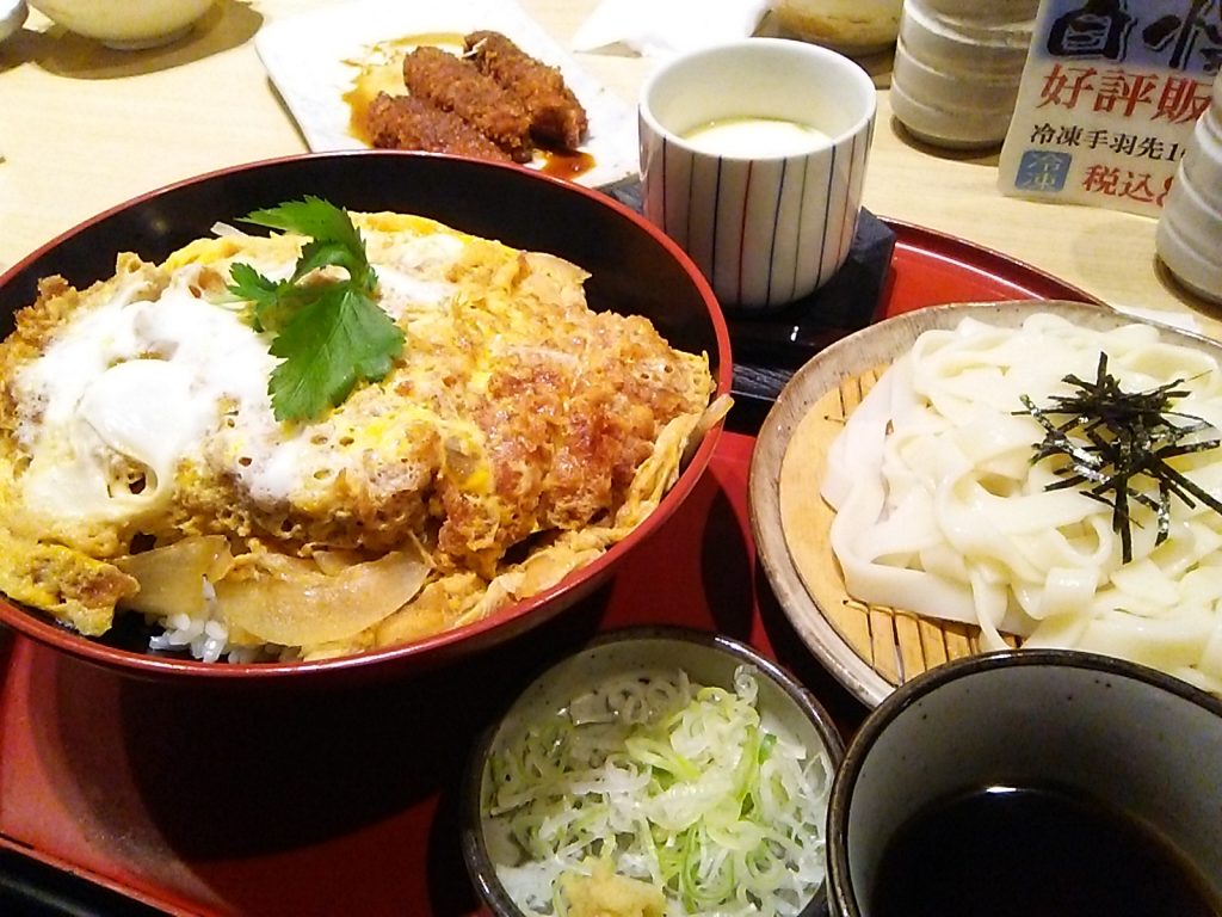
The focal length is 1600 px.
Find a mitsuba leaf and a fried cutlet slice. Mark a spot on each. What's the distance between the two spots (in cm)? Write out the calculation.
Mitsuba leaf: pixel (329, 352), depth ≈ 42.0 cm
Fried cutlet slice: pixel (425, 129), depth ≈ 65.3 cm
Gap in the image plane ≈ 10.7 cm
Depth gap = 65.3 - 42.0 = 23.3 cm
Straight-line distance = sqrt(gap in the image plane^2 + depth gap^2) = sqrt(10.7^2 + 23.3^2) = 25.6 cm
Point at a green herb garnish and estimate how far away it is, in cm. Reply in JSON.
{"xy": [319, 313], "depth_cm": 42.7}
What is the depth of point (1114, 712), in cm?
34.5
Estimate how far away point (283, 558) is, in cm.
41.4
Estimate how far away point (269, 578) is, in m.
0.411
